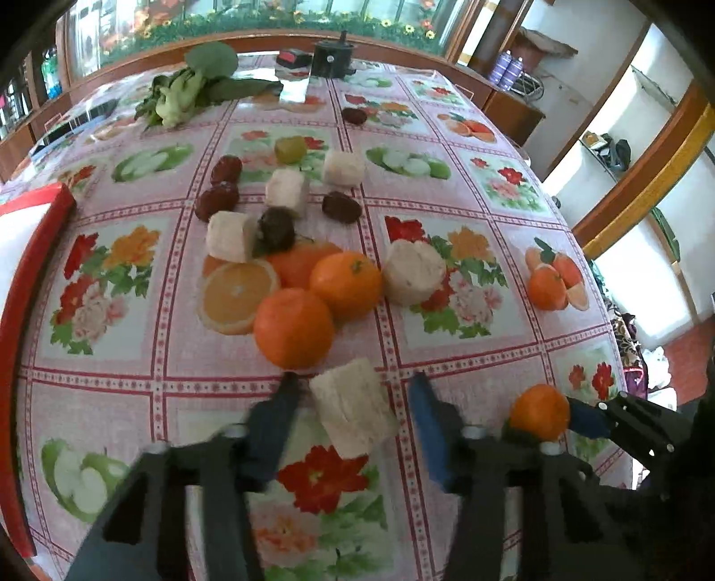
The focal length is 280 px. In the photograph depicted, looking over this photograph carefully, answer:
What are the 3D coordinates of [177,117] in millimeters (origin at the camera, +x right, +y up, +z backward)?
(-172, 185, -178)

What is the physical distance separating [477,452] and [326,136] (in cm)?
26.3

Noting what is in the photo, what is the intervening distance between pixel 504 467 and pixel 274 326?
0.096 metres

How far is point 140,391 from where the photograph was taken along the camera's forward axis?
0.102 metres

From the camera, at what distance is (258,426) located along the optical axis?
0.257ft

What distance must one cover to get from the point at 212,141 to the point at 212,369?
199 mm

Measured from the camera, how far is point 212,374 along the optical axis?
0.116 meters

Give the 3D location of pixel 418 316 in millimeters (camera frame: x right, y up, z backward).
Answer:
(38, -5, -156)

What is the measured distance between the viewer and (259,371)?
123 mm

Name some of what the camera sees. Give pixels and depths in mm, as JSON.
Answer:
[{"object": "pale chunk", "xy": [352, 406], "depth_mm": 102}, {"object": "table", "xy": [447, 134], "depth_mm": 274}]

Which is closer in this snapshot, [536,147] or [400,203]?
[400,203]

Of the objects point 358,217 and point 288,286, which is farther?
point 358,217

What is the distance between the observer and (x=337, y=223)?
0.568 feet

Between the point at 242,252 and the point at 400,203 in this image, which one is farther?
the point at 400,203

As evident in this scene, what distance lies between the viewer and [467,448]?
7.2 centimetres

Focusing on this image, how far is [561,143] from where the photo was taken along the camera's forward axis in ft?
2.949

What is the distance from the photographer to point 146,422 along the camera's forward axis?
9.6cm

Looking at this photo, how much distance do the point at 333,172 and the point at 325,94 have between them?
0.684ft
